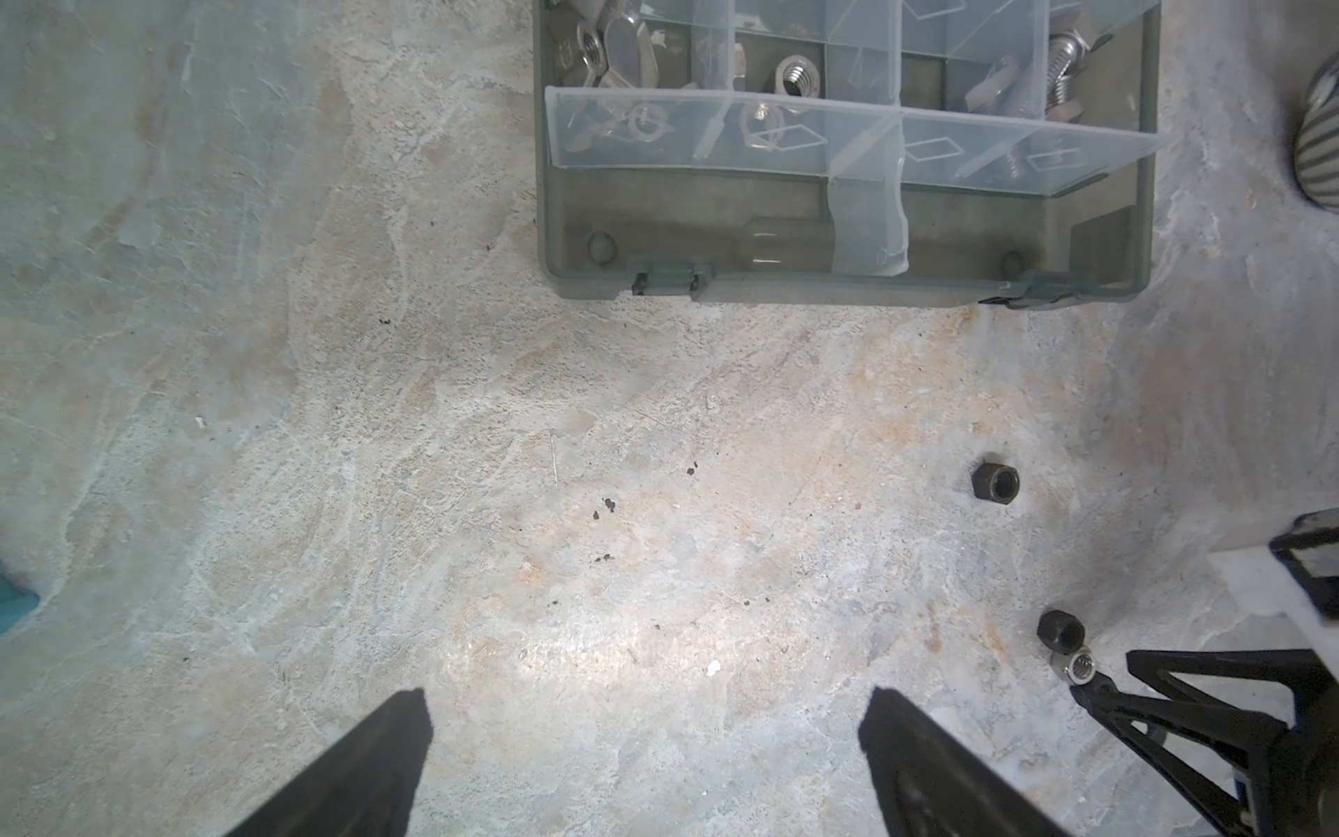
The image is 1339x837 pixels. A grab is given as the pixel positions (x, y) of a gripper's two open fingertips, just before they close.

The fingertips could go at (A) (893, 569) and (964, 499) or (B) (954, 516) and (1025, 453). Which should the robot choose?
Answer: B

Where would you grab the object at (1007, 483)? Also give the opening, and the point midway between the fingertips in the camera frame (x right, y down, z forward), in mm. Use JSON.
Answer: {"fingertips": [[983, 519], [993, 444]], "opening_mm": 42, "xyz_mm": [202, 21, 276]}

